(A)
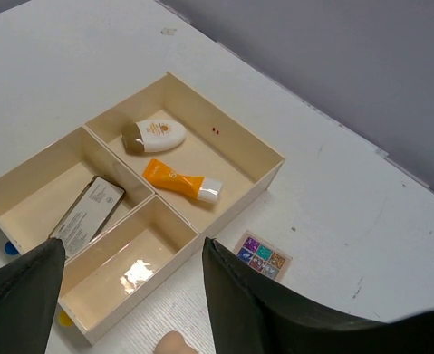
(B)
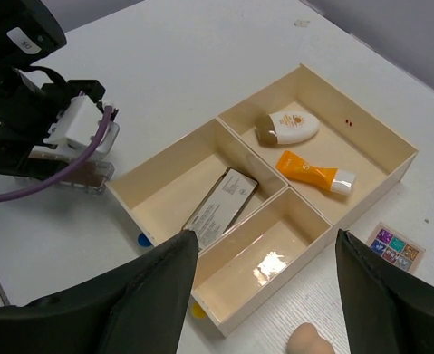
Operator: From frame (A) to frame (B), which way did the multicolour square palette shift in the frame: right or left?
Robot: right
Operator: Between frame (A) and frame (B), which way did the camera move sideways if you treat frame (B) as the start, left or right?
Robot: right
